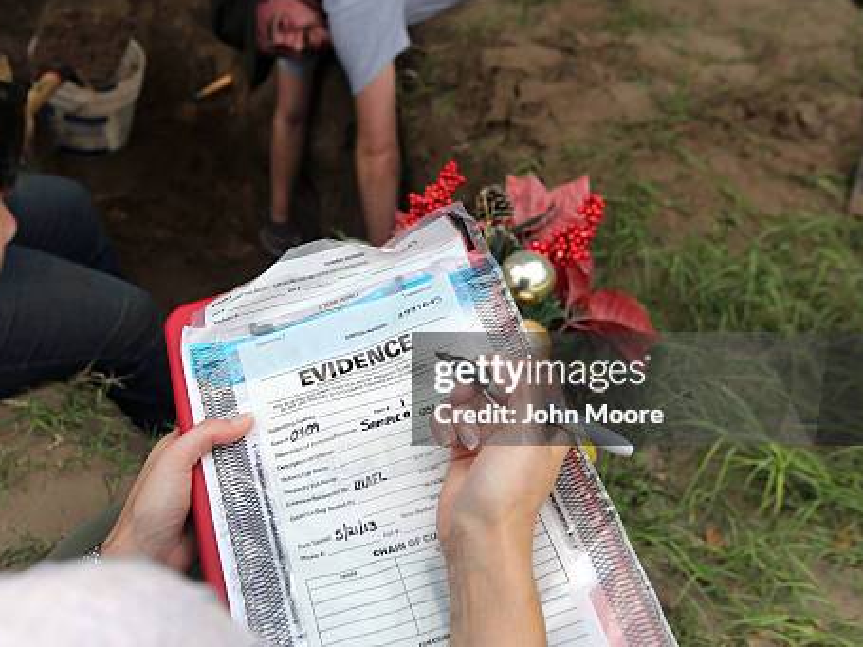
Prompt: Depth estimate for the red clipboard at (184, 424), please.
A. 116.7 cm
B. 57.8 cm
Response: A

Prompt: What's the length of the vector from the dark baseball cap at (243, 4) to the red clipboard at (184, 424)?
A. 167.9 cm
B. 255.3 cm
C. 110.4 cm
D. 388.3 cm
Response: C

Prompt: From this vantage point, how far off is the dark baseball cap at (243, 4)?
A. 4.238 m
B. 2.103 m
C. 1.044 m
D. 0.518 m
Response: B

